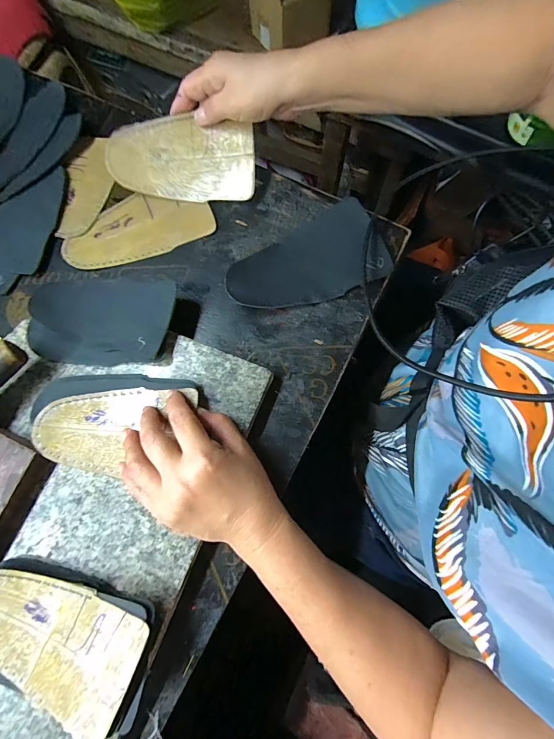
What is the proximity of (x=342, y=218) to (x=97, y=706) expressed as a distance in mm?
465

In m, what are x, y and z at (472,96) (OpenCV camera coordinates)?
(0.167, -0.233, 0.289)

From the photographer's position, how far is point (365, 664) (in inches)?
10.02

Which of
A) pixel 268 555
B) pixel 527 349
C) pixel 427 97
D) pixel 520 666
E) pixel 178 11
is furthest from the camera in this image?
pixel 178 11

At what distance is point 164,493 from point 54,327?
7.76 inches

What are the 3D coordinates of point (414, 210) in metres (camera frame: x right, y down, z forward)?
(0.356, -0.411, 0.876)

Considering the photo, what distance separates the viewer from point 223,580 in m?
0.297

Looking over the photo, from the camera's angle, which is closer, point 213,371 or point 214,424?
point 214,424

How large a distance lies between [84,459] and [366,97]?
0.413 meters

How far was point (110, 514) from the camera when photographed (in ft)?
0.970

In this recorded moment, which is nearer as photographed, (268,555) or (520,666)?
(520,666)

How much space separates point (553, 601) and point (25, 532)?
38.3 centimetres

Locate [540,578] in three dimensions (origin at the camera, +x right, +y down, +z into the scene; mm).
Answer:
(145, 115, 186)

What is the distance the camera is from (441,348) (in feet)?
1.175

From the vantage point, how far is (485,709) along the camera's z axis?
214mm

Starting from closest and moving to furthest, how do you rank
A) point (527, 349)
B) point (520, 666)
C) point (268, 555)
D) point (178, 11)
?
1. point (520, 666)
2. point (527, 349)
3. point (268, 555)
4. point (178, 11)

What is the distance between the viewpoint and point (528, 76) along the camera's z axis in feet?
0.867

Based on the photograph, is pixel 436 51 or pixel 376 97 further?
pixel 376 97

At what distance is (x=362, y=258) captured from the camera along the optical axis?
13.79 inches

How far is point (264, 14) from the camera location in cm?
73.9

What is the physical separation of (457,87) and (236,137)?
20.8cm

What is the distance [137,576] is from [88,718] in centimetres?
8.9

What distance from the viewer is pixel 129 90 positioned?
1.085 metres
